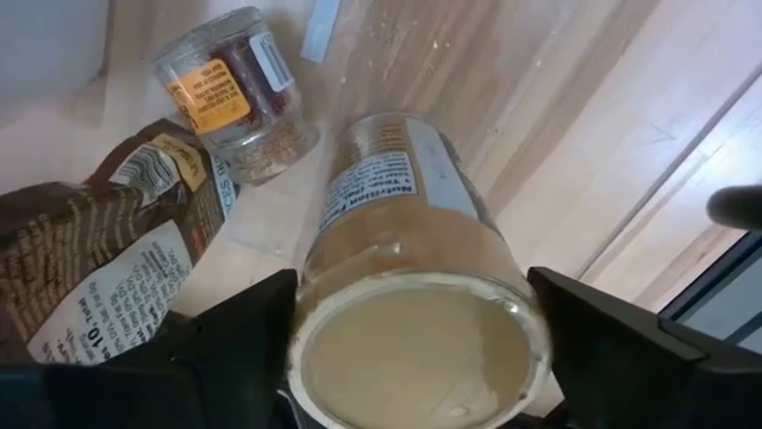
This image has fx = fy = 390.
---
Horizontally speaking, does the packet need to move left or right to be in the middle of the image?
Right.
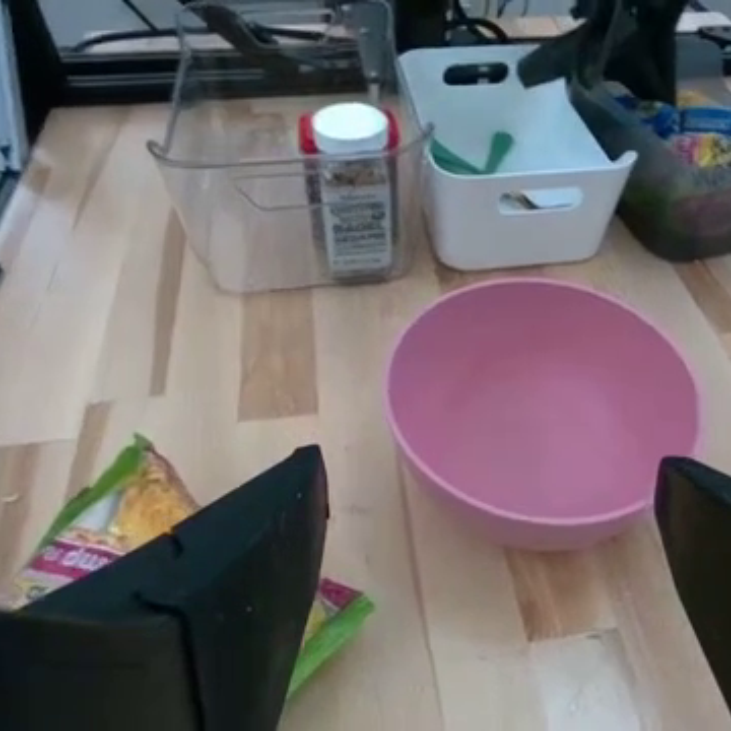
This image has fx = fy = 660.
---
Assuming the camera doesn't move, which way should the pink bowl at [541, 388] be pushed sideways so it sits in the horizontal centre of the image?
Left.
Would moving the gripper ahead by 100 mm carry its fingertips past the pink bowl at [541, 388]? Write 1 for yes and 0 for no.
0
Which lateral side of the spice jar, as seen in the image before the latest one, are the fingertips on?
Right.
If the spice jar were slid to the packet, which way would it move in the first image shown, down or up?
Down.
